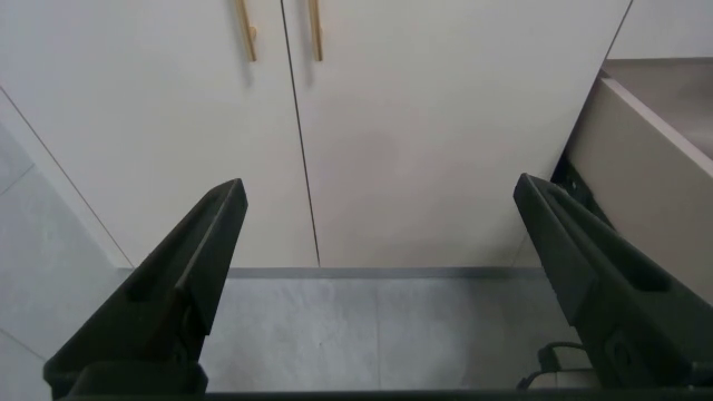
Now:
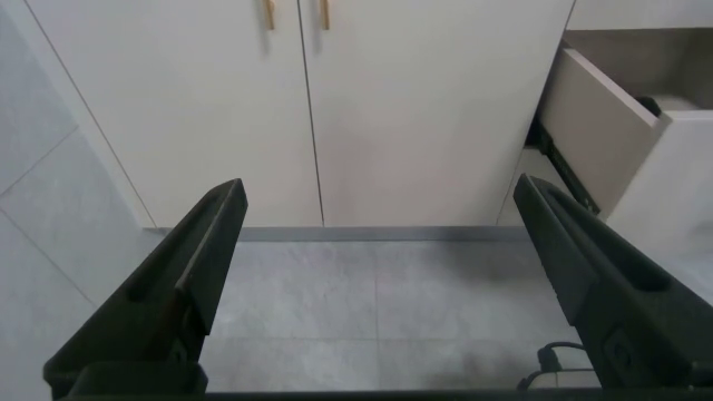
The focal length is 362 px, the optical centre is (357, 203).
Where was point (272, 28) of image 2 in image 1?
[254, 60]
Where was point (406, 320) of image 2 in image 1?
[411, 373]
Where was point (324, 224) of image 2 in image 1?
[320, 264]
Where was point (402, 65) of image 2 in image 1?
[410, 98]
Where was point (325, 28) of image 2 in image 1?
[318, 59]
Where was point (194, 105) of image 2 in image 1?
[166, 141]
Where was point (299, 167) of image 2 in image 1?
[290, 207]
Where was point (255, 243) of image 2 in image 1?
[245, 280]
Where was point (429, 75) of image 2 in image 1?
[442, 109]
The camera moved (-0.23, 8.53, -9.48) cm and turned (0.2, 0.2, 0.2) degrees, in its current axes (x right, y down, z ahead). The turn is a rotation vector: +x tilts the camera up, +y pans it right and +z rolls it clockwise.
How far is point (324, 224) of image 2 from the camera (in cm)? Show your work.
Match in image 1: (320, 264)
Lens distortion: small
Corrected for the turn = (320, 264) rotated by (-0.2, -0.2, -0.2) degrees = (319, 265)
Disparity in y = 265 - 224 = 41 px
Pixels from centre = 265 - 203 = 62 px
Depth = (focal length × move down - pixels from centre × move ahead) / disparity = (362 × 8.53 - 62 × (-9.48)) / 41 = (3087.86 - (-587.76)) / 41 = 3675.62 / 41 = 89.6 cm
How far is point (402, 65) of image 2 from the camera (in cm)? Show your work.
Match in image 1: (410, 98)
Lens distortion: small
Corrected for the turn = (410, 98) rotated by (-0.2, -0.2, -0.2) degrees = (408, 99)
Disparity in y = 99 - 65 = 34 px
Pixels from centre = 99 - 203 = -104 px
Depth = (focal length × move down - pixels from centre × move ahead) / disparity = (362 × 8.53 - (-104) × (-9.48)) / 34 = (3087.86 - 985.92) / 34 = 2101.94 / 34 = 61.8 cm
